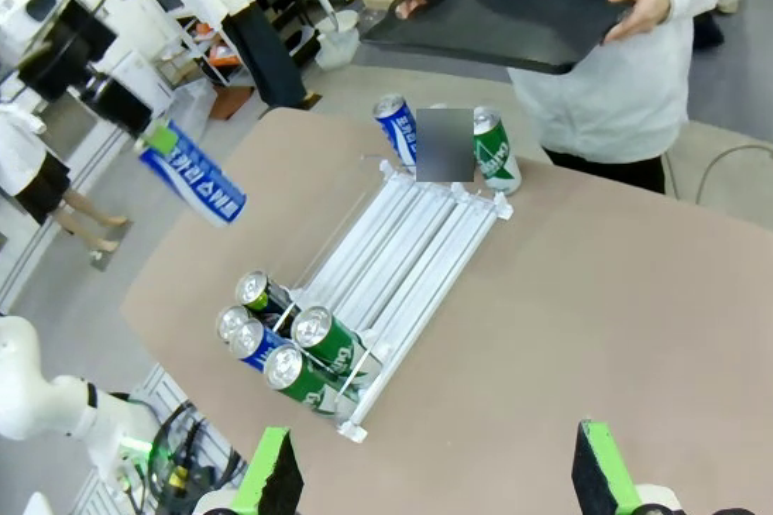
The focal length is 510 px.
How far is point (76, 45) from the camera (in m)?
0.32
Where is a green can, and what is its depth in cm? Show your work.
Position in the image: (316, 330)
Opposite edges: (321, 363), (350, 330)
Size in the image = sqrt((350 - 321)^2 + (363 - 330)^2) = 44 px
True size: about 5.0 cm
Depth = focal length * true size / size in the image = 510 * 5.0 / 44 = 58.0 cm
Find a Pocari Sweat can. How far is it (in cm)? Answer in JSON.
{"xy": [172, 155], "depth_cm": 42.7}
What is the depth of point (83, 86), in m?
0.34
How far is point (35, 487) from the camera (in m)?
2.07
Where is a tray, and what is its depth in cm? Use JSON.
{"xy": [514, 17], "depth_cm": 62.4}
